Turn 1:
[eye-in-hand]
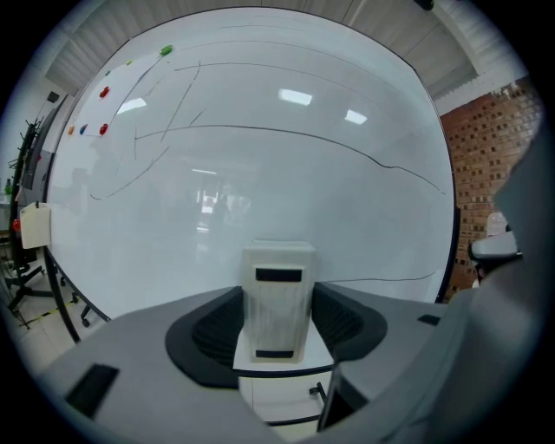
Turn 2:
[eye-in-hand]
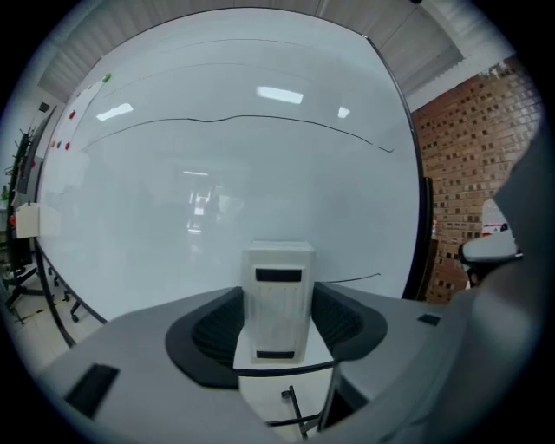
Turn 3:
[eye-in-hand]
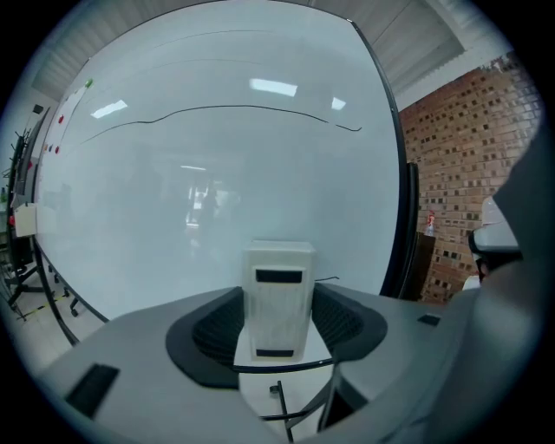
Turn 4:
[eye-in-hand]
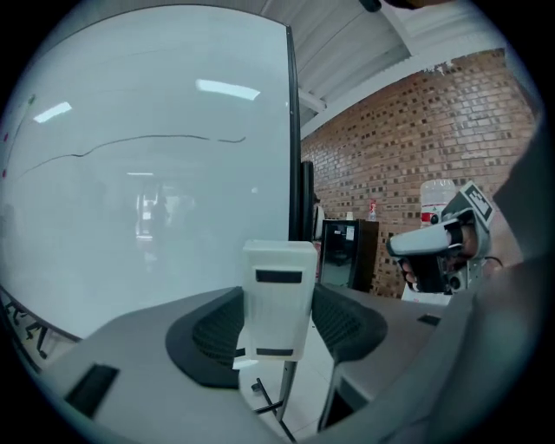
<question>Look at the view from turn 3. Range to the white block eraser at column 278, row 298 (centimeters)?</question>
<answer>Roughly 8.3 centimetres</answer>
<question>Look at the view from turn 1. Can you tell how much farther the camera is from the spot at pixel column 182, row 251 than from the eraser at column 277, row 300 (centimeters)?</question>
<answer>Roughly 2.7 centimetres</answer>
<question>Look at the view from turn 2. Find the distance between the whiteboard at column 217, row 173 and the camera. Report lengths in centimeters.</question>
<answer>Roughly 11.2 centimetres</answer>
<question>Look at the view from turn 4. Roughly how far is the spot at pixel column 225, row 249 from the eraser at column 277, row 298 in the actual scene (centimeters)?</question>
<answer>Roughly 9.8 centimetres</answer>
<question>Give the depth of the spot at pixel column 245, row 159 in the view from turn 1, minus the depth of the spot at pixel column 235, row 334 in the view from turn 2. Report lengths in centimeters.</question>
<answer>4.3 centimetres</answer>
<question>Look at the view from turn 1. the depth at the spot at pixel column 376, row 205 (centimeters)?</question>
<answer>Roughly 13.2 centimetres</answer>
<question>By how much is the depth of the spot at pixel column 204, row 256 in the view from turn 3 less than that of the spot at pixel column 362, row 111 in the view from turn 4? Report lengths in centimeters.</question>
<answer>95.5 centimetres</answer>
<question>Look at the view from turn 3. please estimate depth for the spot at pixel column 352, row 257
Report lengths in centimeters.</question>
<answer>Roughly 13.1 centimetres</answer>
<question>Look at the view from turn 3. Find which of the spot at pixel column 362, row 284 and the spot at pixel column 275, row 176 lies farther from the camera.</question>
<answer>The spot at pixel column 362, row 284</answer>
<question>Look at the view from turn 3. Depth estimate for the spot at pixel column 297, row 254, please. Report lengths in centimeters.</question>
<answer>Roughly 8.4 centimetres</answer>
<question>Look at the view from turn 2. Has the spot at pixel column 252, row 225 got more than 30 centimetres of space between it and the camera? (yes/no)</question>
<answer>No</answer>
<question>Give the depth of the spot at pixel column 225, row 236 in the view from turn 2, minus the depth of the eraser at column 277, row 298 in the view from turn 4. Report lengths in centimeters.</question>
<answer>3.0 centimetres</answer>
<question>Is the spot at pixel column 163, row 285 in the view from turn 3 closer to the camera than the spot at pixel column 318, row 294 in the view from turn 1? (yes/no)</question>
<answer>No</answer>
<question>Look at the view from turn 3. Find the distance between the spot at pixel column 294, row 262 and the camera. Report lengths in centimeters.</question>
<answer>Roughly 8.4 centimetres</answer>
